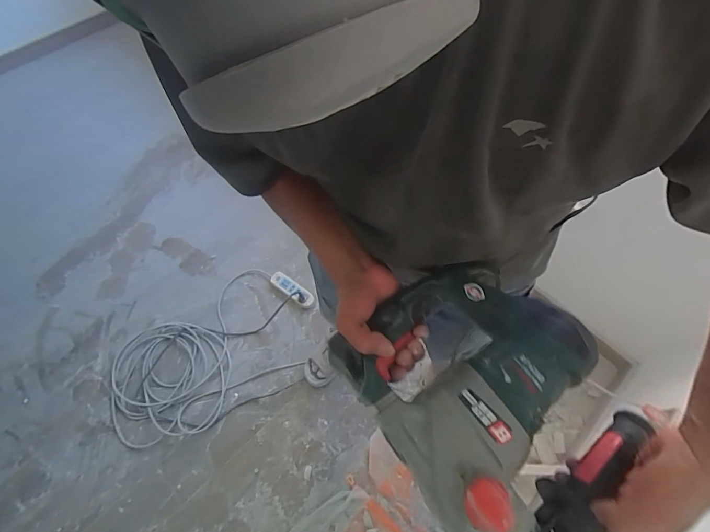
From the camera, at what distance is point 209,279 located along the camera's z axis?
146.8 centimetres

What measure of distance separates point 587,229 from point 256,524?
3.856 ft

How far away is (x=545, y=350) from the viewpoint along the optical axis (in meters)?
0.385

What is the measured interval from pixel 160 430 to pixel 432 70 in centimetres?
136.6

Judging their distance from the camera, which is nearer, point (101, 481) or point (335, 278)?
point (335, 278)

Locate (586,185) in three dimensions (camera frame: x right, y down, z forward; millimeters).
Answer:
(175, -60, 276)

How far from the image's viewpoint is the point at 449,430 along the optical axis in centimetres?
34.2

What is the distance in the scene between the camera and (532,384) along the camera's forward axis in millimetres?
366

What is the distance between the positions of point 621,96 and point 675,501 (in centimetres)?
31.7

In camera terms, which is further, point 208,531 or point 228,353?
point 228,353

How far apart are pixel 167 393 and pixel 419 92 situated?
4.473 ft

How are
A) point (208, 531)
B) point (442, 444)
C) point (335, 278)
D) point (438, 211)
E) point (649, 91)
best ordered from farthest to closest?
point (208, 531), point (335, 278), point (442, 444), point (438, 211), point (649, 91)

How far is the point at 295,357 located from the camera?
52.21 inches

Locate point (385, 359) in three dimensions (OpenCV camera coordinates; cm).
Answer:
(3.2, 10.1, 39.3)

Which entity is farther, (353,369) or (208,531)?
(208,531)

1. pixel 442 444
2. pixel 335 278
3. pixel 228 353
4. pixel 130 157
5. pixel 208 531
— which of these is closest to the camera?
pixel 442 444

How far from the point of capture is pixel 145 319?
54.70 inches

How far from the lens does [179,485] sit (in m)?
1.129

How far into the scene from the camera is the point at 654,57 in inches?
6.39

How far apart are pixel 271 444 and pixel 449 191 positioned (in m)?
1.182

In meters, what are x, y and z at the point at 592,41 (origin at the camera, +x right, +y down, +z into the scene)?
(0.107, -0.102, 0.166)

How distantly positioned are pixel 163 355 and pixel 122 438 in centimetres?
28.1

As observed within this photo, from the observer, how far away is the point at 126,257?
1488mm
